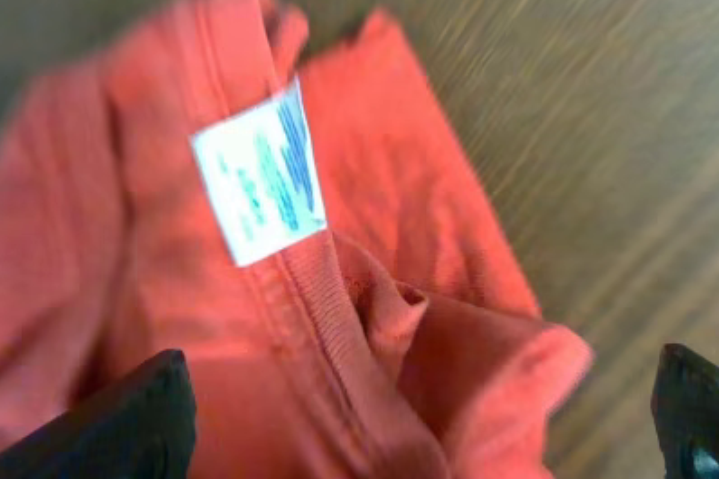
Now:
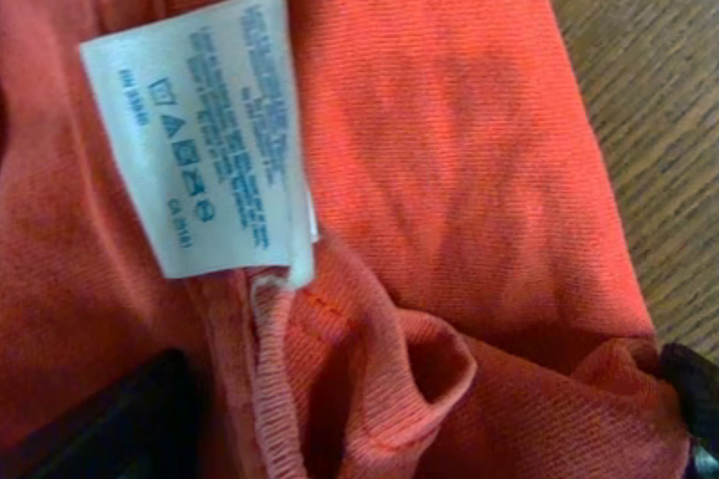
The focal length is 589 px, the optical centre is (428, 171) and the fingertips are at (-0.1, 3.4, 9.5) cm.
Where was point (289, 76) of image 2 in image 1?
[307, 138]
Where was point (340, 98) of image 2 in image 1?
[328, 165]
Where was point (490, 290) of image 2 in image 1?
[427, 268]
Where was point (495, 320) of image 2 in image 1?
[436, 281]
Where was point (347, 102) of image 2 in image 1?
[332, 167]
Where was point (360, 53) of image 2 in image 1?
[335, 142]
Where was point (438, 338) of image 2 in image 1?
[405, 287]
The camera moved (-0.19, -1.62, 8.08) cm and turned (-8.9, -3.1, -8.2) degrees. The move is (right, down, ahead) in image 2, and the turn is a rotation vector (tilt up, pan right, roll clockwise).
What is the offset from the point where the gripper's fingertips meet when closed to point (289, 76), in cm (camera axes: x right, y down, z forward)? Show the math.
Match in image 1: (307, 138)
Lens distortion: small
With the camera's turn undone = (307, 138) rotated by (8.9, 3.1, 8.2) degrees = (350, 31)
Disparity in x = 350 - 289 = 61 px
Pixels from centre = 350 - 428 = -78 px
Depth = (focal length · move right - pixels from centre · move ahead) / disparity = (589 · (-0.19) - (-78) · 8.08) / 61 = (-111.91 - (-630.24)) / 61 = 518.33 / 61 = 8.5 cm
Right of the camera = (x - centre x) · depth / focal length = (289 - 428) · 8.5 / 589 = -2.0 cm
Down from the camera = (y - centre y) · depth / focal length = (76 - 171) · 8.5 / 589 = -1.4 cm
Offset = (right, down, depth) - fingertips = (-2.0, -1.4, 8.5) - (-0.1, 3.4, 9.5) = (-1.9, -4.8, -1.0) cm
Between the fingers? no
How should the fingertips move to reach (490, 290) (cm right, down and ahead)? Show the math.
Match in image 1: (427, 268)
Lens distortion: small
With the camera's turn undone = (427, 268) rotated by (8.9, 3.1, 8.2) degrees = (451, 177)
Disparity in y = 177 - 290 = -113 px
Pixels from centre = 177 - 171 = 6 px
Depth = (focal length · move down - pixels from centre · move ahead) / disparity = (589 · (-1.62) - 6 · 8.08) / (-113) = (-954.18 - 48.48) / (-113) = -1002.66 / (-113) = 8.9 cm
Right of the camera = (x - centre x) · depth / focal length = (490 - 428) · 8.9 / 589 = 0.9 cm
Down from the camera = (y - centre y) · depth / focal length = (290 - 171) · 8.9 / 589 = 1.8 cm
Offset = (right, down, depth) - fingertips = (0.9, 1.8, 8.9) - (-0.1, 3.4, 9.5) = (1.0, -1.6, -0.6) cm
Between the fingers? maybe
